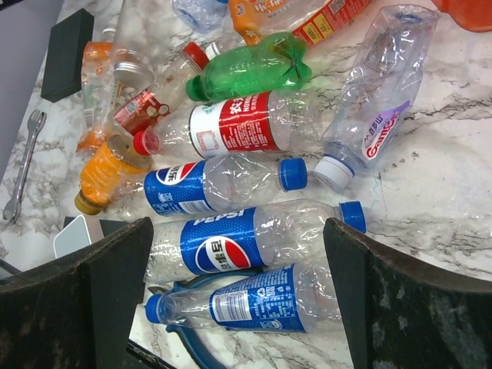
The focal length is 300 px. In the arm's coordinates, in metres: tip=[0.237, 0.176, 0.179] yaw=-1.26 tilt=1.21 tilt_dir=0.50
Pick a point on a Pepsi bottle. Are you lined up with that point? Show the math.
Pepsi bottle: pixel (254, 246)
Where the gripper would land, going straight down: (313, 248)
Offset right in the image ≈ -0.047 m
Offset up in the image ≈ 0.004 m
Image right, in the arm's axes = (cos(yaw), sin(yaw)) = (cos(-1.26), sin(-1.26)) = (0.306, -0.952)
Image up, in the arm's axes = (-sin(yaw), cos(yaw)) = (0.952, 0.306)
Move = offset right × image right + offset up × image up = -0.047 × (0.306, -0.952) + 0.004 × (0.952, 0.306) = (-0.011, 0.046) m
New position = tip + move = (0.237, 0.176) + (-0.011, 0.046) = (0.226, 0.222) m
Length of the move = √((-0.011)² + 0.046²) = 0.047 m
Lined up (within 0.02 m)? 0.047 ≥ 0.02, so no
